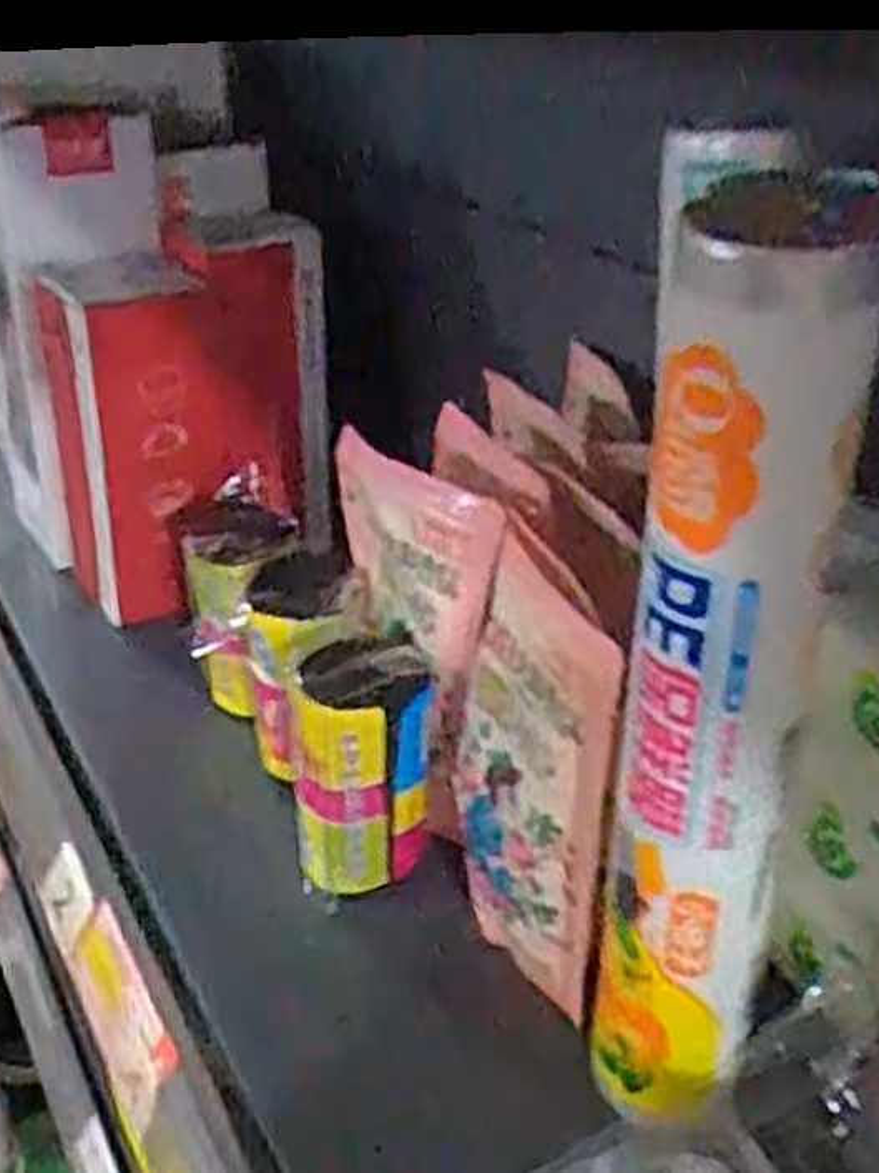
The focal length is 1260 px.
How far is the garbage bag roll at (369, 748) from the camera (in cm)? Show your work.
Endpoints: (358, 634), (358, 896)
True size ~ 11.1 cm
Apparent size = 896 - 634 = 262 px
Depth = focal length * true size / apparent size = 1260 * 11.1 / 262 = 53.4 cm
